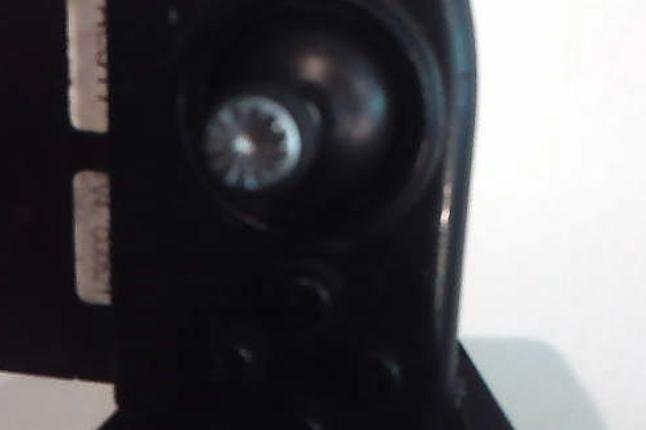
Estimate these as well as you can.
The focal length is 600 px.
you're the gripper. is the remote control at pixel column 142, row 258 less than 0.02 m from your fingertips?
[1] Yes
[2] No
[2] No
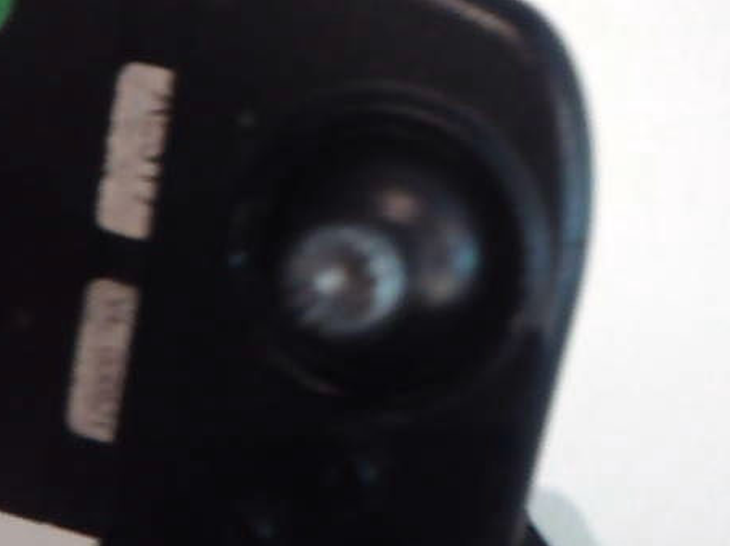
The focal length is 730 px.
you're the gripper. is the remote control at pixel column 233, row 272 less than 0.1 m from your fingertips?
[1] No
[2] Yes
[2] Yes
